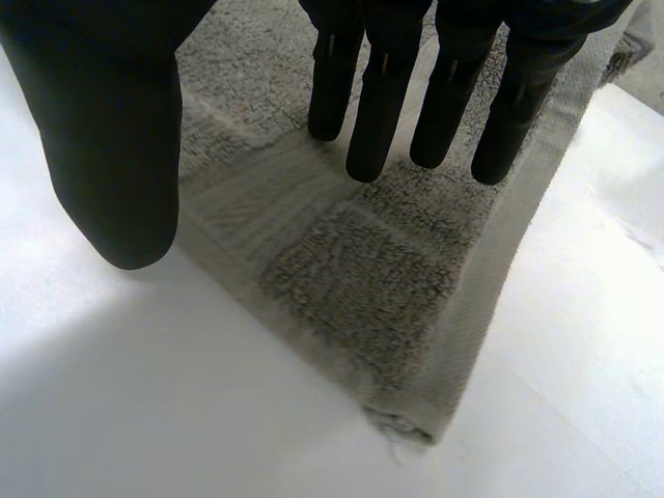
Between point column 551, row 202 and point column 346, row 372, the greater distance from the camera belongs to point column 551, row 202.
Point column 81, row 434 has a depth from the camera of 90 millimeters.
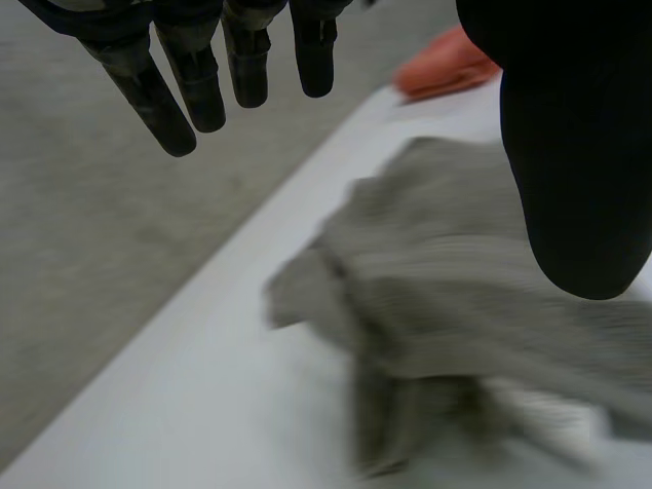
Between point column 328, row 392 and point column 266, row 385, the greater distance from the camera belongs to point column 266, row 385.
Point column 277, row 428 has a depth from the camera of 322 millimeters.
